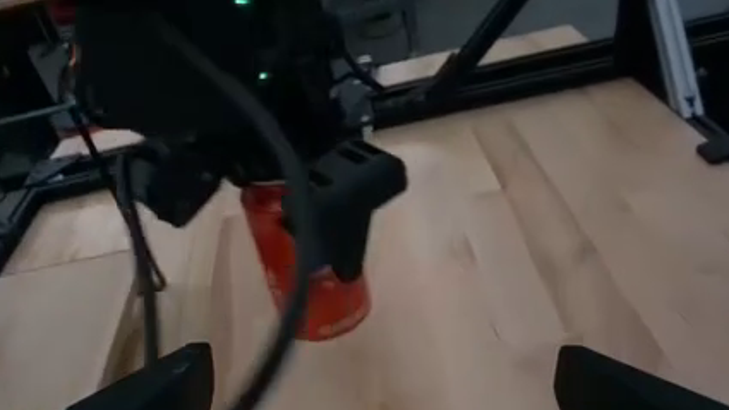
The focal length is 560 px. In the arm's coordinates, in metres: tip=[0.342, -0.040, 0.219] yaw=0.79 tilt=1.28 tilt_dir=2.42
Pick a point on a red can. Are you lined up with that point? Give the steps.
Red can: pixel (338, 307)
Going straight down, the gripper lands: below the image
Gap right in the image: about -0.042 m
Gap up in the image: about 0.201 m
Image right, in the arm's axes = (cos(yaw), sin(yaw)) = (cos(0.79), sin(0.79)) = (0.704, 0.710)
Image up, in the arm's axes = (-sin(yaw), cos(yaw)) = (-0.710, 0.704)
Move = gap right * image right + gap up * image up = -0.042 * (0.704, 0.710) + 0.201 * (-0.710, 0.704) = (-0.172, 0.112) m
New position = tip + move = (0.342, -0.040) + (-0.172, 0.112) = (0.170, 0.072) m
Distance to move = sqrt((-0.172)^2 + 0.112^2) = 0.205 m
Lined up (within 0.02 m)? 0.205 >= 0.02, so no
